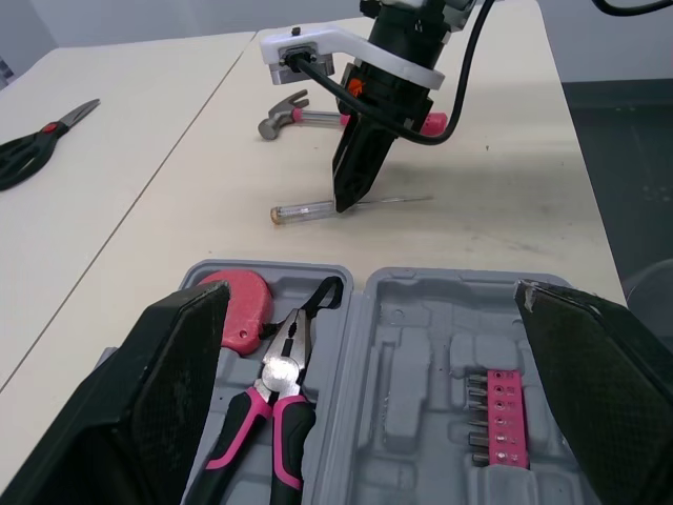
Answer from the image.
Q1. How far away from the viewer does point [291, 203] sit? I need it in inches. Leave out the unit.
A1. 13.8

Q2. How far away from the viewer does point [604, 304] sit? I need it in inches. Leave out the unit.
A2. 3.0

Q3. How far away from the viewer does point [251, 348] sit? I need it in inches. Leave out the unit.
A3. 10.0

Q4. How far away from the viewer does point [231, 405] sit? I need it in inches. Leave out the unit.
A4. 8.9

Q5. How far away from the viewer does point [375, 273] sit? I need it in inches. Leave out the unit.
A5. 10.4

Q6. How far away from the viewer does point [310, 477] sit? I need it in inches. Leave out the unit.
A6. 7.8

